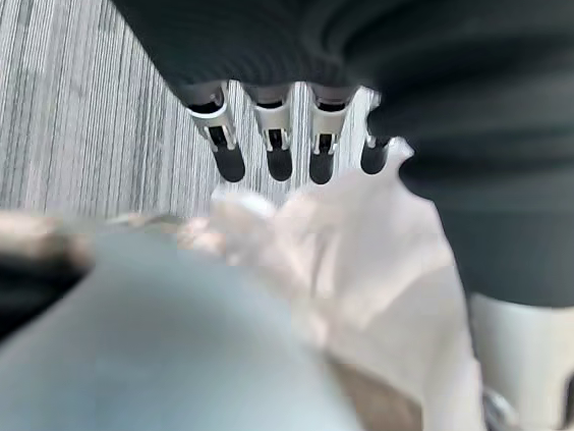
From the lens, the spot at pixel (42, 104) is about 20.0 inches away.
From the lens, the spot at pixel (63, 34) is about 20.6 inches away.
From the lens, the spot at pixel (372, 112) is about 2.8 inches away.
